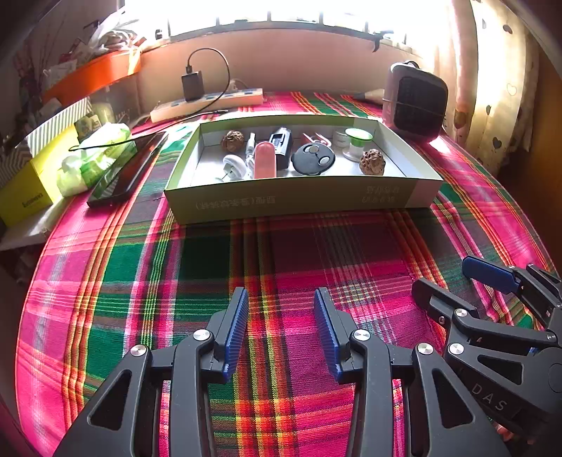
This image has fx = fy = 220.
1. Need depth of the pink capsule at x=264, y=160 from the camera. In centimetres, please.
17.4 centimetres.
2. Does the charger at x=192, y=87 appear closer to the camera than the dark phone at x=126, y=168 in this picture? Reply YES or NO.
NO.
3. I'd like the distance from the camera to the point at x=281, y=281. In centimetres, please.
13.7 centimetres.
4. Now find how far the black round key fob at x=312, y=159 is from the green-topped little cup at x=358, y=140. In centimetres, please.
6.4 centimetres.
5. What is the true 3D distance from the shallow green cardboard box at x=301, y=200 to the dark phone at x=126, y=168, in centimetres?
25.5 centimetres.
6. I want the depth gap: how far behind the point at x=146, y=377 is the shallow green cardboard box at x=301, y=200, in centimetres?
11.1 centimetres.
